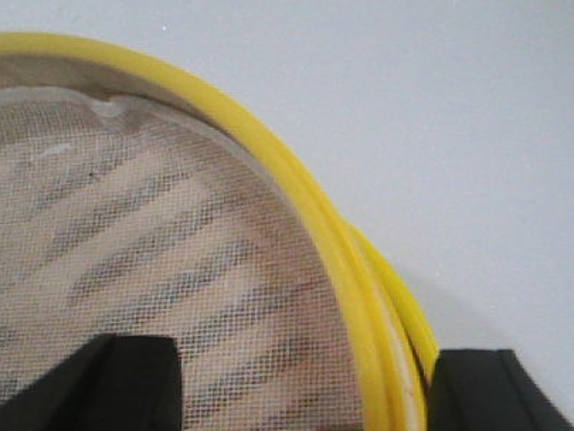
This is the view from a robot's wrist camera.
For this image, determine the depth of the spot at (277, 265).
18.0 centimetres or so.
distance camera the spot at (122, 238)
Close to 19.6 centimetres.
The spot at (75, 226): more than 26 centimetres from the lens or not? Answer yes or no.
no
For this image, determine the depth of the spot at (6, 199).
Around 20.4 centimetres.
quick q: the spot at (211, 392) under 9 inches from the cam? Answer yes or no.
yes
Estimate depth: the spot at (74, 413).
Approximately 8.9 centimetres.
